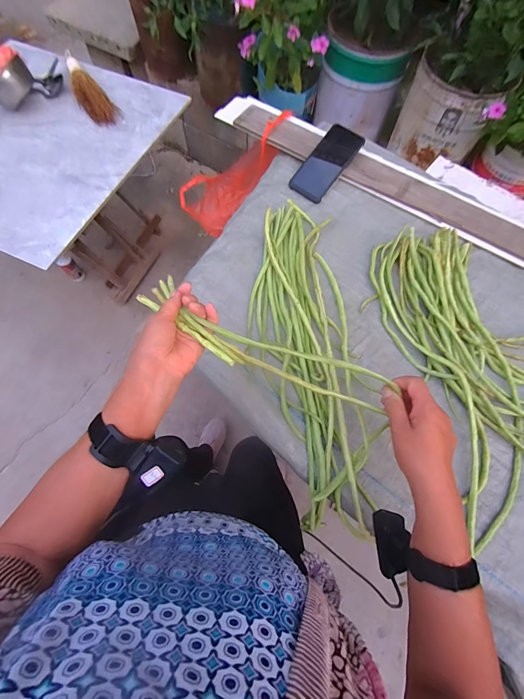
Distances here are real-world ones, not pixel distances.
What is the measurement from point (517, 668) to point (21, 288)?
180.3cm

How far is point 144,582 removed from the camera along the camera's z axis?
0.249m

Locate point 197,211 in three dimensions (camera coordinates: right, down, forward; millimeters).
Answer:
(-188, -402, 919)

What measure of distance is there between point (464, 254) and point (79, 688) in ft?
2.423

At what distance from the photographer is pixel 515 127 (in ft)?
2.682

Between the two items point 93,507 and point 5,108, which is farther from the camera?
point 5,108

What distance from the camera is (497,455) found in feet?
1.622

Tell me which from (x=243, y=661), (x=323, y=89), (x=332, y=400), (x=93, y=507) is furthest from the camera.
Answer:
(x=323, y=89)

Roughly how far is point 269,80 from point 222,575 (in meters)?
1.419

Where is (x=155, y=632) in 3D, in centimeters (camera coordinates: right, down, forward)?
(-7.1, 19.0, 21.2)

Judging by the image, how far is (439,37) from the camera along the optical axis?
861 millimetres

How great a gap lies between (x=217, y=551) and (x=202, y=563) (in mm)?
33

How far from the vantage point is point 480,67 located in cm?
85.6

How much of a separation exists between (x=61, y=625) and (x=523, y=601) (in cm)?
56.9

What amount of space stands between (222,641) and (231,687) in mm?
28

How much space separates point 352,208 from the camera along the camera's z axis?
2.139ft

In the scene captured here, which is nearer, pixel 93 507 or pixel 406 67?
pixel 93 507

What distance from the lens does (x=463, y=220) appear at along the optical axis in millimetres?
616

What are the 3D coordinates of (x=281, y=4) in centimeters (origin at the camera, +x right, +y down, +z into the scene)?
(5.7, -100.3, 92.0)

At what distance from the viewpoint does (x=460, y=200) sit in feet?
2.081

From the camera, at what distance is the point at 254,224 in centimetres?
63.5

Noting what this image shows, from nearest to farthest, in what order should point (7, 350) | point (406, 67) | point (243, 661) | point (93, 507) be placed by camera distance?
point (243, 661) → point (93, 507) → point (406, 67) → point (7, 350)

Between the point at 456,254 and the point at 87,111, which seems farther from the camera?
the point at 87,111
